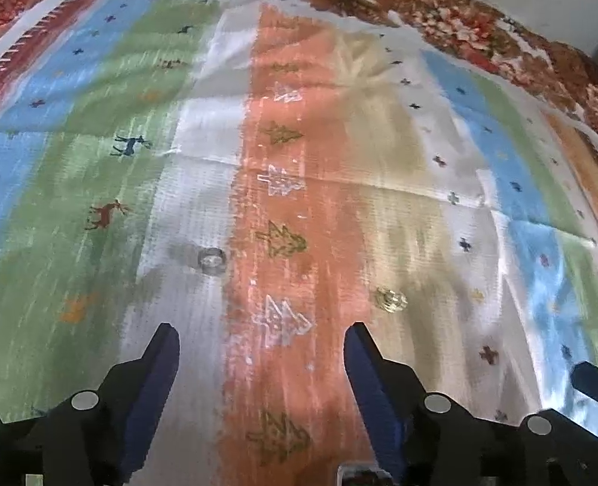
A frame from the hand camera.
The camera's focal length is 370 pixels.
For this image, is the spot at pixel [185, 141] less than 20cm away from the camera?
No
